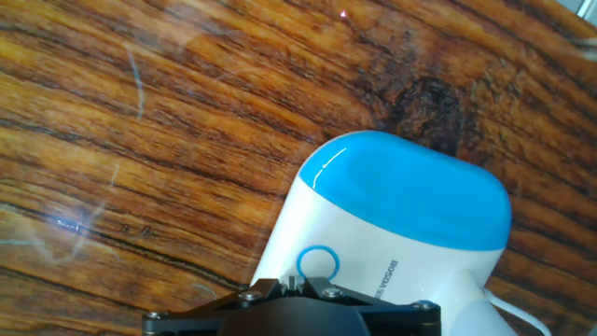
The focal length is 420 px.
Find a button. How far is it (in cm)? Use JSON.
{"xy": [318, 260], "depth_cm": 25.2}
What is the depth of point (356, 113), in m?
0.257
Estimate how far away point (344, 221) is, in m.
0.247
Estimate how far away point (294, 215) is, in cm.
25.0
